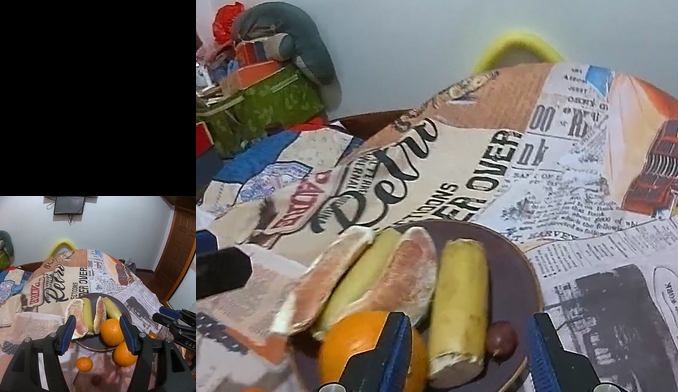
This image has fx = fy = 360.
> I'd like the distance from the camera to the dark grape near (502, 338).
About 21.5 centimeters
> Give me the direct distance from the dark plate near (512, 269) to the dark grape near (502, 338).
About 6.2 centimeters
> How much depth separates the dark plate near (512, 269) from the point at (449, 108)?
About 33.2 centimeters
